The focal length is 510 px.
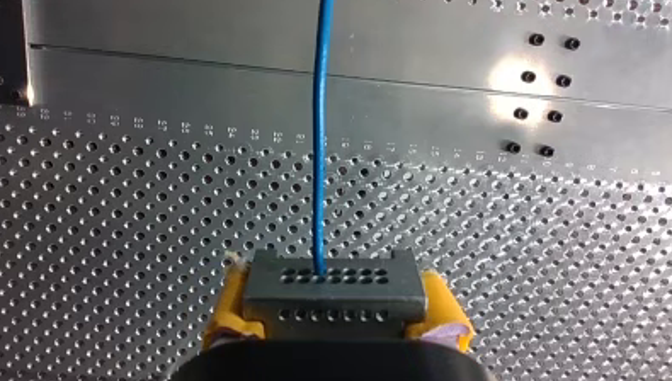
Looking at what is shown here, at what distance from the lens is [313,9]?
1.381 feet

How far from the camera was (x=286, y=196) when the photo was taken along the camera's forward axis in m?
0.467

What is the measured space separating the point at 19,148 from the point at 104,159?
0.237ft

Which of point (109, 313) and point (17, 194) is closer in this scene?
point (17, 194)

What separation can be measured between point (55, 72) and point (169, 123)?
10.0 centimetres

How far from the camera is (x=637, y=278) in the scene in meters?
0.493

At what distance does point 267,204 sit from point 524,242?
242 millimetres

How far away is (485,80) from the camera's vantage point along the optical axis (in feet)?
1.442

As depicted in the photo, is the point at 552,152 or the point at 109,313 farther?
the point at 109,313

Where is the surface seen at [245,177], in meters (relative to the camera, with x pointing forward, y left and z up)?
(0.457, 0.081, 0.011)

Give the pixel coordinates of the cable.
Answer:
(320,118)

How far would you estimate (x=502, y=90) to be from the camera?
1.452ft

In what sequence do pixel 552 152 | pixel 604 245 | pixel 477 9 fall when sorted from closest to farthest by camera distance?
pixel 477 9 → pixel 552 152 → pixel 604 245

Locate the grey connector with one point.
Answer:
[332, 278]

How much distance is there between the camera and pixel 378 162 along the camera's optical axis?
18.13 inches

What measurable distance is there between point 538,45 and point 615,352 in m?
0.317

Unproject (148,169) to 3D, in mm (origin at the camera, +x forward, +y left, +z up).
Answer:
(453, 166, 19)

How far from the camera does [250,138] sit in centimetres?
44.8

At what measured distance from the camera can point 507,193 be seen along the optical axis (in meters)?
0.467
